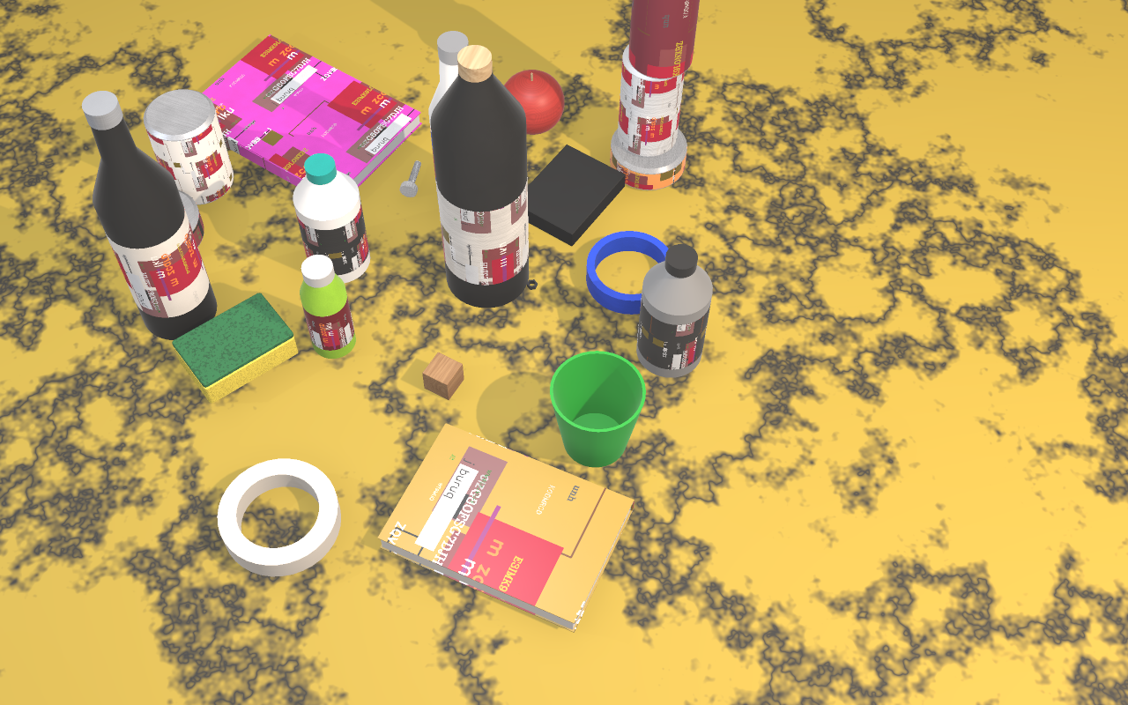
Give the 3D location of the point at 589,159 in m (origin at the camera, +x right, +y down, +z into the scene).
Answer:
(0.029, -0.215, 1.480)

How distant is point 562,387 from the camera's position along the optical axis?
4.134ft

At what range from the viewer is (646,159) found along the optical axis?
4.798ft

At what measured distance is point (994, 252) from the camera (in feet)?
4.724

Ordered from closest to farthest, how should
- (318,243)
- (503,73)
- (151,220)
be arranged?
(151,220) → (318,243) → (503,73)

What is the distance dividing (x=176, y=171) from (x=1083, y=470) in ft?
3.193

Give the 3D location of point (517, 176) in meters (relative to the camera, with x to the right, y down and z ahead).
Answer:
(-0.043, -0.165, 1.249)

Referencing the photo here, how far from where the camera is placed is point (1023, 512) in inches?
49.74

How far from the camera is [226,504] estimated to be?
1.232 metres

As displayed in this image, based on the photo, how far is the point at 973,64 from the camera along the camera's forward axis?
1.601 metres

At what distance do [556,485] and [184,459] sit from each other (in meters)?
0.362

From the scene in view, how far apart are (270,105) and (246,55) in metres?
0.088

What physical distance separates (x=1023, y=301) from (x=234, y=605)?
85.5cm

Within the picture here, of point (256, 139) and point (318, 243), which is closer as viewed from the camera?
point (318, 243)

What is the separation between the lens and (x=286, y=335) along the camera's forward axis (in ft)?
4.347

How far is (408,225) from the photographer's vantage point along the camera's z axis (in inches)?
57.18

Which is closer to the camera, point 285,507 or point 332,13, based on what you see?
point 285,507
